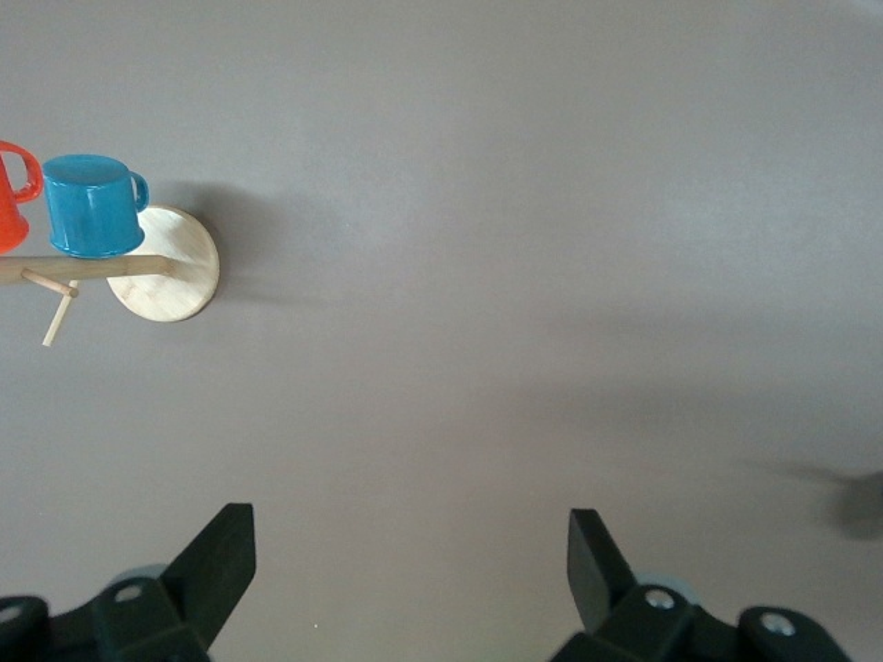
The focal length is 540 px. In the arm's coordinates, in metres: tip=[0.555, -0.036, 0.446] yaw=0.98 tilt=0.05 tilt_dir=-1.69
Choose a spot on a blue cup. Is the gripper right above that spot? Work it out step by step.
Blue cup: pixel (93, 200)
Spot straight below the gripper: (454, 348)
Error right in the picture ≈ -0.297 m
Error up in the picture ≈ 0.151 m
Picture right, in the arm's axes = (cos(yaw), sin(yaw)) = (cos(0.98), sin(0.98)) = (0.557, 0.830)
Picture up, in the arm's axes = (-sin(yaw), cos(yaw)) = (-0.830, 0.557)
Move = error right × picture right + error up × picture up = -0.297 × (0.557, 0.830) + 0.151 × (-0.830, 0.557) = (-0.291, -0.162) m
New position = tip + move = (0.555, -0.036) + (-0.291, -0.162) = (0.264, -0.198) m
Length of the move = √((-0.291)² + (-0.162)²) = 0.333 m
Lined up (within 0.02 m)? 0.333 ≥ 0.02, so no
